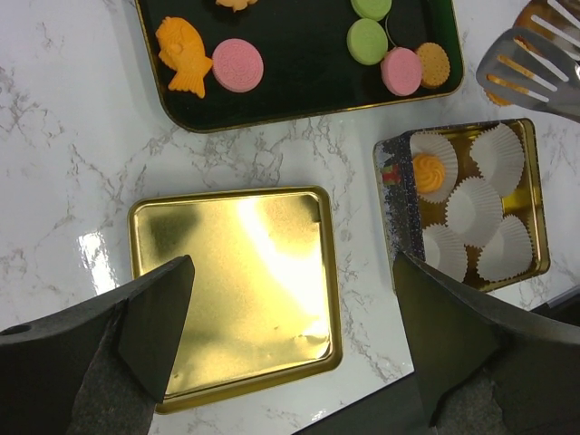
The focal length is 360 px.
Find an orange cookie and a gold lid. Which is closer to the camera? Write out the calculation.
Orange cookie: pixel (430, 172), depth ≈ 36.1 cm
Gold lid: pixel (236, 281), depth ≈ 31.3 cm
Depths: 31.3 < 36.1
Closer: gold lid
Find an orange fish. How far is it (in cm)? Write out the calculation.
Position in the image: (184, 56)
Edges: (164, 63), (204, 51)
Span in pixels = √((204 - 164)² + (63 - 51)²) = 42 px
Physical span ≈ 3.3 cm
Depth = focal length × physical span / span in pixels = 360 × 3.3 / 42 = 28.3 cm
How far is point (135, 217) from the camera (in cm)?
27.8
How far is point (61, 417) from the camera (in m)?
0.069
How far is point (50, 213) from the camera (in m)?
0.264
